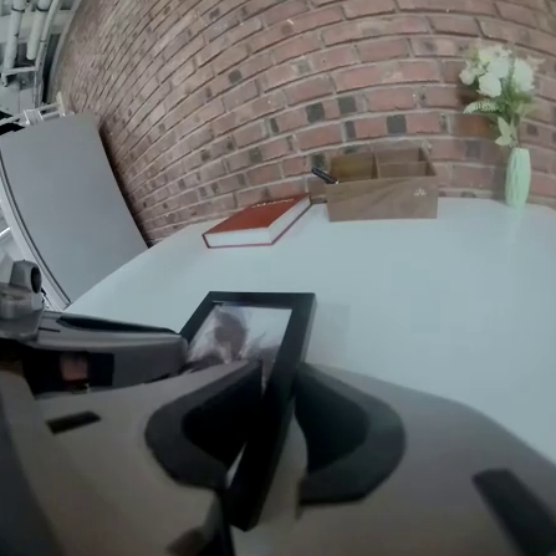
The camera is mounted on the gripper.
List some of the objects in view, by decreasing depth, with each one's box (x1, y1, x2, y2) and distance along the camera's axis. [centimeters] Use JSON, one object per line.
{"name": "red book", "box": [203, 195, 311, 248], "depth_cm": 33.5}
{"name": "brown wooden box", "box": [325, 148, 439, 221], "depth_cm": 25.3}

